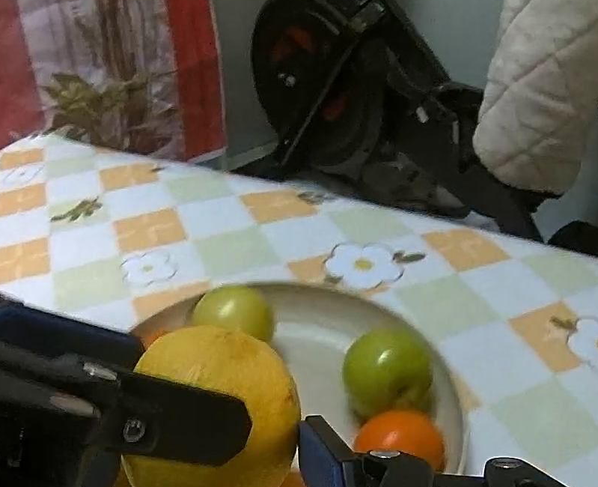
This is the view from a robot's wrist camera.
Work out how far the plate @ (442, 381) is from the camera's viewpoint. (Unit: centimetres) 28.0 cm.
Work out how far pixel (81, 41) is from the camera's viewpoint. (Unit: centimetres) 95.1 cm.
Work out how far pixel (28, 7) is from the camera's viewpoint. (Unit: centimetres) 85.4 cm.
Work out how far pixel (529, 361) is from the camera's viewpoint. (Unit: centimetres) 32.3 cm.
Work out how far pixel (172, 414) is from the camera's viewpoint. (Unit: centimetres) 11.5 cm.
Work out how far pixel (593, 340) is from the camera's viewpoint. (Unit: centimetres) 33.5 cm.
